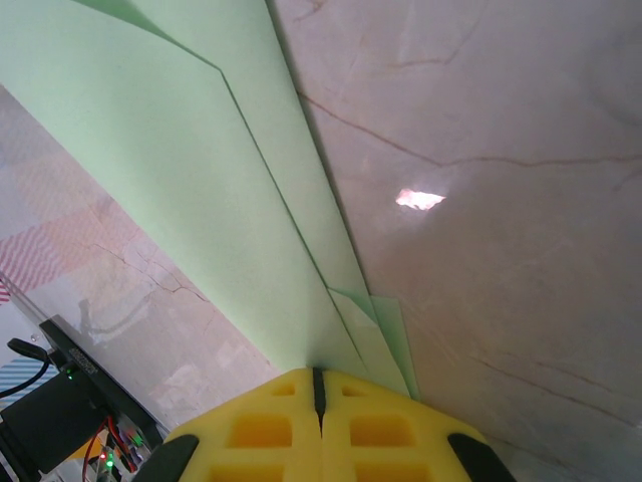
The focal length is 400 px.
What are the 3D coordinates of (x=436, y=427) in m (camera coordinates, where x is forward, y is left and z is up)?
(0.064, -0.020, -0.030)

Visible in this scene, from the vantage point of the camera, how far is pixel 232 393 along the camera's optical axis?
0.142m

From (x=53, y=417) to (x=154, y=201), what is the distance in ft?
1.017

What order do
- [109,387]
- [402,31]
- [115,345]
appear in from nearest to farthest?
[402,31], [115,345], [109,387]

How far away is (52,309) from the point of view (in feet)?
1.109

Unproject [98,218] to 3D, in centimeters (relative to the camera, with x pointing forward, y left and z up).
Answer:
(14.5, 8.1, 0.9)

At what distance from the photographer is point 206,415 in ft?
0.225

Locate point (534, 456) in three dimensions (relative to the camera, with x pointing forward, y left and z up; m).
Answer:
(0.063, -0.035, -0.035)

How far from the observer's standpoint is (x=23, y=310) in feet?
1.679

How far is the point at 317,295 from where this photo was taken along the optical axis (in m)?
0.076

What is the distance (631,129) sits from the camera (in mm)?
36

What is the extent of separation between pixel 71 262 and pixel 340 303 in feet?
0.626

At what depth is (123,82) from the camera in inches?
2.93

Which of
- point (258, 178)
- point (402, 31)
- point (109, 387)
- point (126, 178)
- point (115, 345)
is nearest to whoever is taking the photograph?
point (402, 31)

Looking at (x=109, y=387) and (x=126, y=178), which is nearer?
(x=126, y=178)

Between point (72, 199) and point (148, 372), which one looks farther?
point (148, 372)

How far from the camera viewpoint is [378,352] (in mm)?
75

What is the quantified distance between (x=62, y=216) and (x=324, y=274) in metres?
0.157

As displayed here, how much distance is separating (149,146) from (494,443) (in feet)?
0.282

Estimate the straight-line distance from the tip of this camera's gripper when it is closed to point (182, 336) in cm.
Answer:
7.6

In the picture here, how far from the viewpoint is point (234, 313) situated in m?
0.099

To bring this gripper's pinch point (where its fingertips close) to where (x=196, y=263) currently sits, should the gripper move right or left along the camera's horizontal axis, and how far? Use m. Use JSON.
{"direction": "left", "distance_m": 0.031}

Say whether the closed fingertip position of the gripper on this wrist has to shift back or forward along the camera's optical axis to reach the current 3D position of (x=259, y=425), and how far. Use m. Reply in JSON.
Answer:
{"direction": "back", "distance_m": 0.023}

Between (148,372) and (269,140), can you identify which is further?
(148,372)

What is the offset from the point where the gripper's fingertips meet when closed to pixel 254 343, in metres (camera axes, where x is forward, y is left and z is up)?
(0.010, 0.018, 0.009)

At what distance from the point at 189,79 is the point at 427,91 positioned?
0.132ft
